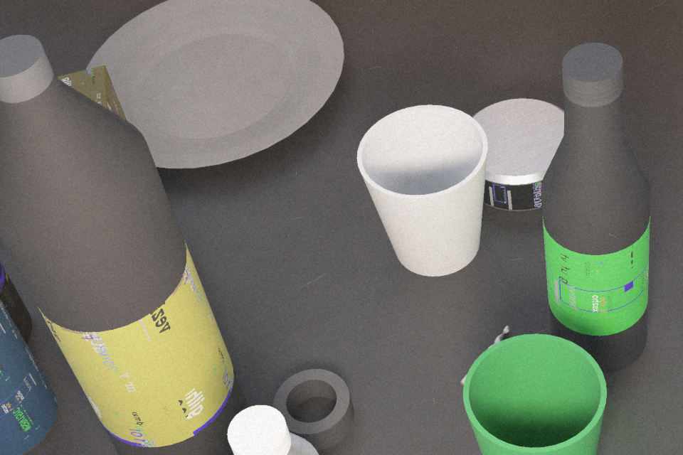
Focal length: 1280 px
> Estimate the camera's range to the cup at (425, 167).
It's roughly 87.8 cm from the lens.
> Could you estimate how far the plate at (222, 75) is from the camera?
It's about 103.9 cm away.
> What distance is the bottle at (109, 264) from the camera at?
64.7 cm.
